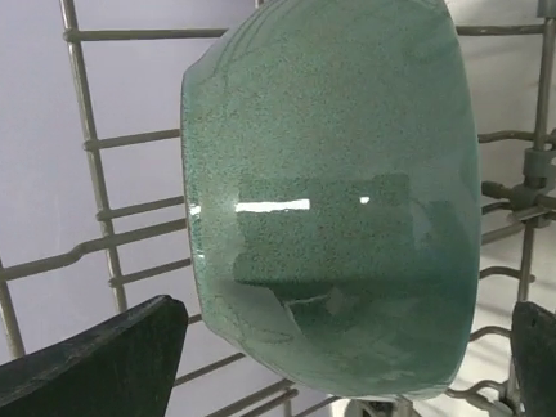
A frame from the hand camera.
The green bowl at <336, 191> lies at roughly 12.9 centimetres from the camera.
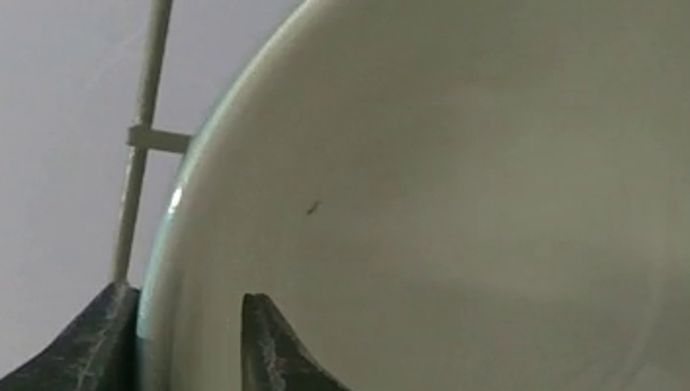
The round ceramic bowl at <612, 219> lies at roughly 18.9 centimetres from the camera.
